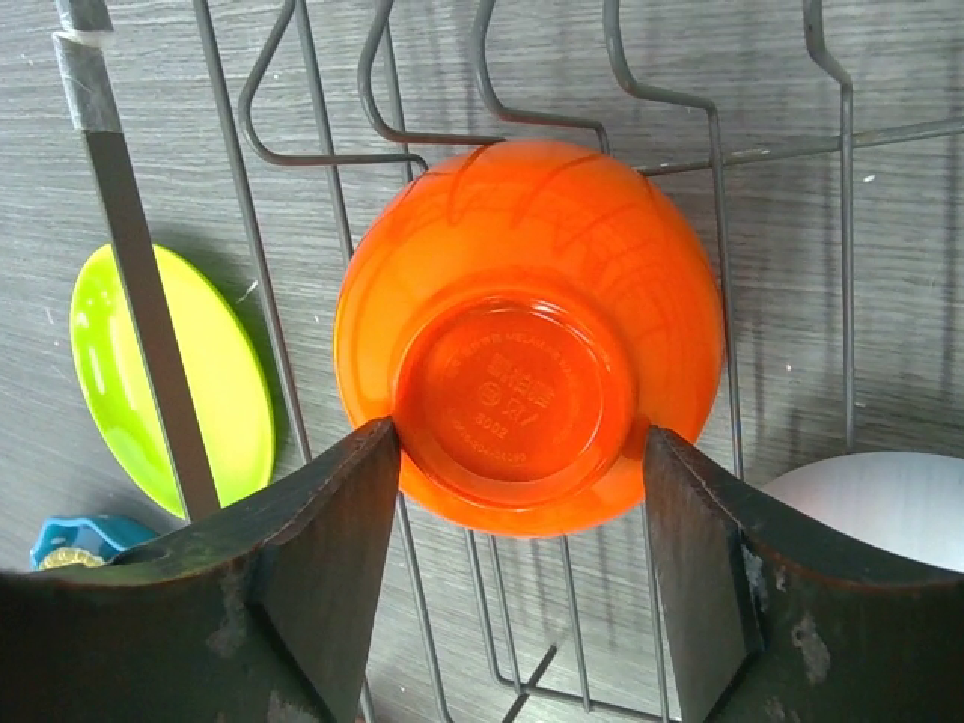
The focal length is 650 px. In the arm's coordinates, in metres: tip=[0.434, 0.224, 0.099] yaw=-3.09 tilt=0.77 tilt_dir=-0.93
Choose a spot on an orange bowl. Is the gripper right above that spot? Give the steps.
Orange bowl: at (529, 332)
Spot straight below the gripper: (519, 437)
Gap right in the picture ≈ 0.005 m
Gap up in the picture ≈ 0.027 m
Picture right, in the arm's axes = (cos(yaw), sin(yaw)) = (cos(-3.09), sin(-3.09)) = (-0.999, -0.052)
Picture up, in the arm's axes = (-sin(yaw), cos(yaw)) = (0.052, -0.999)
Move = gap right × picture right + gap up × picture up = 0.005 × (-0.999, -0.052) + 0.027 × (0.052, -0.999) = (-0.004, -0.027) m
Target = tip + move = (0.434, 0.224) + (-0.004, -0.027) = (0.430, 0.197) m
Distance to move = √((-0.004)² + (-0.027)²) = 0.027 m
Lined up (within 0.02 m)? 0.027 ≥ 0.02, so no
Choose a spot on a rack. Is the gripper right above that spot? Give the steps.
Rack: at (848, 226)
Spot straight below the gripper: (519, 437)
Gap right in the picture ≈ 0.058 m
Gap up in the picture ≈ 0.045 m
Picture right, in the arm's axes = (cos(yaw), sin(yaw)) = (cos(-3.09), sin(-3.09)) = (-0.999, -0.052)
Picture up, in the arm's axes = (-sin(yaw), cos(yaw)) = (0.052, -0.999)
Move = gap right × picture right + gap up × picture up = 0.058 × (-0.999, -0.052) + 0.045 × (0.052, -0.999) = (-0.056, -0.048) m
Target = tip + move = (0.434, 0.224) + (-0.056, -0.048) = (0.378, 0.176) m
Distance to move = √((-0.056)² + (-0.048)²) = 0.074 m
Lined up (within 0.02 m)? 0.074 ≥ 0.02, so no
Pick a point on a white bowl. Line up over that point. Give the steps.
White bowl: at (946, 512)
Spot straight below the gripper: (519, 437)
Gap right in the picture ≈ 0.094 m
Gap up in the picture ≈ -0.031 m
Picture right, in the arm's axes = (cos(yaw), sin(yaw)) = (cos(-3.09), sin(-3.09)) = (-0.999, -0.052)
Picture up, in the arm's axes = (-sin(yaw), cos(yaw)) = (0.052, -0.999)
Move = gap right × picture right + gap up × picture up = 0.094 × (-0.999, -0.052) + (-0.031) × (0.052, -0.999) = (-0.096, 0.026) m
Target = tip + move = (0.434, 0.224) + (-0.096, 0.026) = (0.338, 0.250) m
Distance to move = √((-0.096)² + 0.026²) = 0.099 m
Lined up before the move (within 0.02 m)? 0.099 ≥ 0.02, so no
